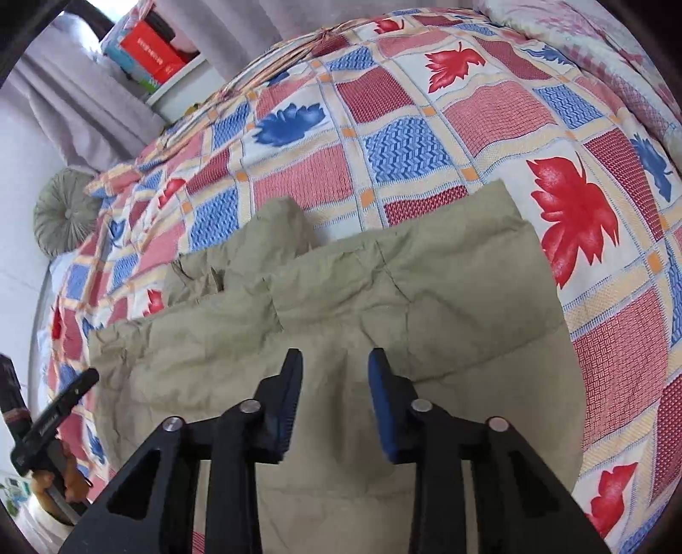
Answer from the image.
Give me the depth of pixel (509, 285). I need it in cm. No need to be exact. Approx. 14 cm.
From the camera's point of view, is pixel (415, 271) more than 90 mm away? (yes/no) Yes.
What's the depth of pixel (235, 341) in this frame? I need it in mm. Approx. 199 mm.
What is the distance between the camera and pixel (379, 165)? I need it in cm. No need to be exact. Approx. 27 cm.
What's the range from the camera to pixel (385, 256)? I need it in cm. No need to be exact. Approx. 18 cm.
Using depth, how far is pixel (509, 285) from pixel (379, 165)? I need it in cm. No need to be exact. Approx. 21 cm.
